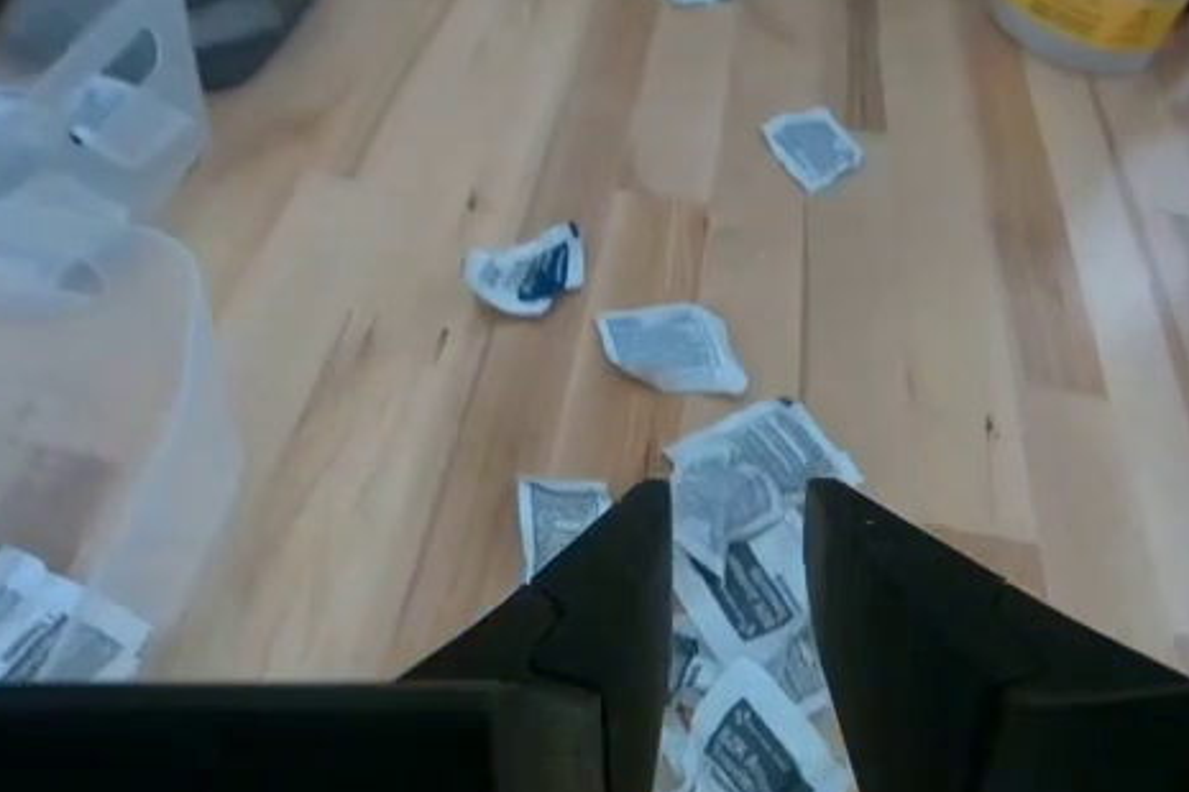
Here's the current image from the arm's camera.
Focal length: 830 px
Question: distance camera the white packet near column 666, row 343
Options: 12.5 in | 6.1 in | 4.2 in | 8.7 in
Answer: 12.5 in

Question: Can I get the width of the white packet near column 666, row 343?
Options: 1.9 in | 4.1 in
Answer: 1.9 in

